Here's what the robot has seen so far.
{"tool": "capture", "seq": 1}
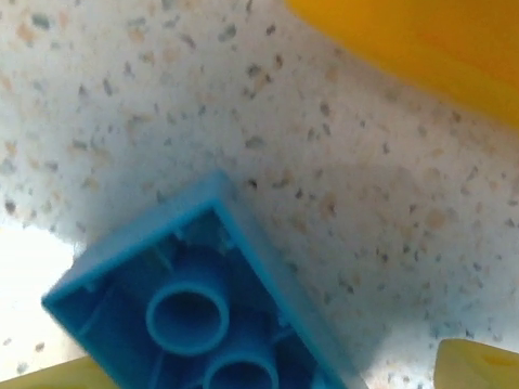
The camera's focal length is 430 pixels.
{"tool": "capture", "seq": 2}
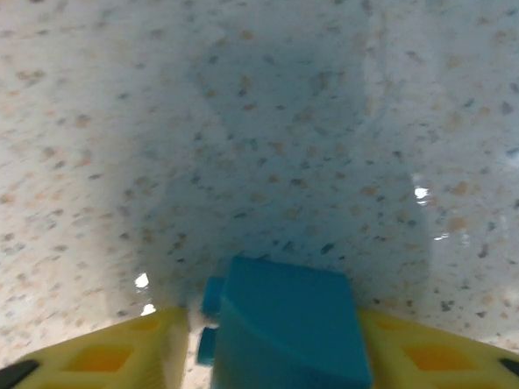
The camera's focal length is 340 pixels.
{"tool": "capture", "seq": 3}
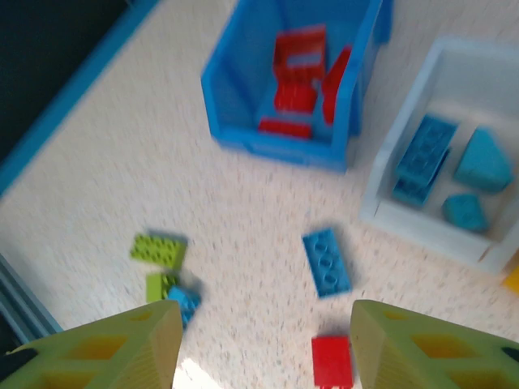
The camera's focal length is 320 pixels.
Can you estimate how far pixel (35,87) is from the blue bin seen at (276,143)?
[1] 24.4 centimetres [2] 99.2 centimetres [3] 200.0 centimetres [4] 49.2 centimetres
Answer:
[4]
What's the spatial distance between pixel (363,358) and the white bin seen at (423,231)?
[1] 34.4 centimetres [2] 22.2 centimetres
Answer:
[2]
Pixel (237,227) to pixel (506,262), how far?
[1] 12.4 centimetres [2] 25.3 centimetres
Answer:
[2]
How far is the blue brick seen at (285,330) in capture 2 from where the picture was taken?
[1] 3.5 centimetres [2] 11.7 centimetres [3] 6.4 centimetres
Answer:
[3]
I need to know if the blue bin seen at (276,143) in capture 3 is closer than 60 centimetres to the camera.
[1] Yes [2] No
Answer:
[1]
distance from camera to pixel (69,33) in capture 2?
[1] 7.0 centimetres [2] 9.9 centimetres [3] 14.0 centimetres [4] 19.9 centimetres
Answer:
[1]
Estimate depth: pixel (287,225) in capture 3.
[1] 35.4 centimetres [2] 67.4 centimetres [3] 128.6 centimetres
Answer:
[1]
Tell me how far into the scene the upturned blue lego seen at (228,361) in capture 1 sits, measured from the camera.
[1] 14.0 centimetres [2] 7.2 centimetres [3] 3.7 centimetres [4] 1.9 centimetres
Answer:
[2]
